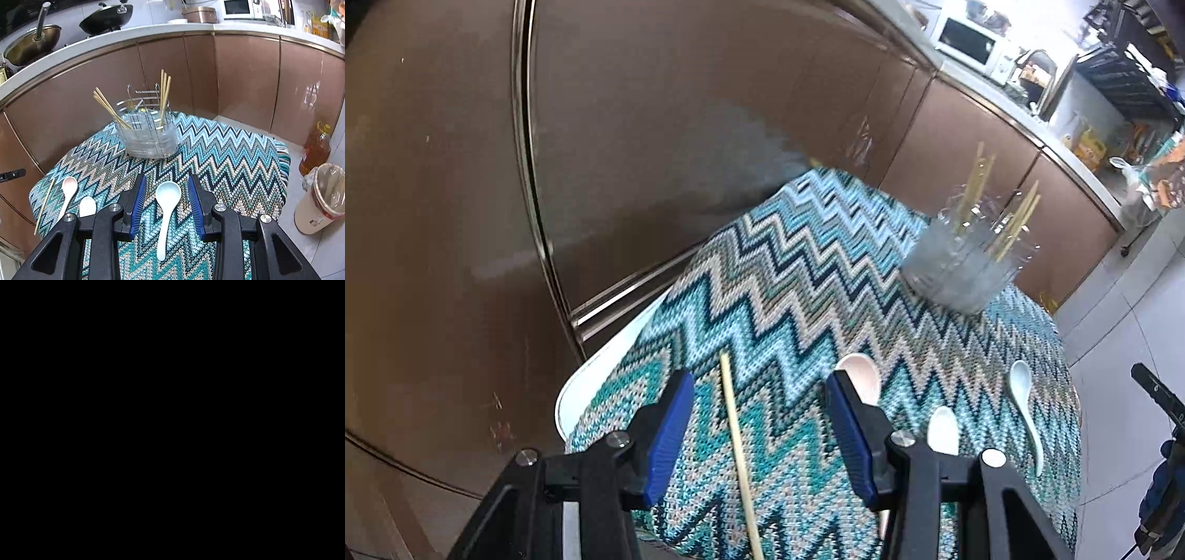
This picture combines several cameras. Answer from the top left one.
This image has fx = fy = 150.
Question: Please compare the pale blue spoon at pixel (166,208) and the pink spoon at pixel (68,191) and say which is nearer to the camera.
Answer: the pale blue spoon

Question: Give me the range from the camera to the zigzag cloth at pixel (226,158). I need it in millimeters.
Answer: That's 349 millimeters.

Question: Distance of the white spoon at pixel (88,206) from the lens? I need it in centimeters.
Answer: Roughly 27.3 centimeters.

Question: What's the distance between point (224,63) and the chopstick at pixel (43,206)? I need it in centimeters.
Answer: It comes to 119.2 centimeters.

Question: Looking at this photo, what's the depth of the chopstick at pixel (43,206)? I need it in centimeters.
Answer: About 28.3 centimeters.

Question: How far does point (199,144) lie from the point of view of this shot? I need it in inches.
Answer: It's 16.0 inches away.

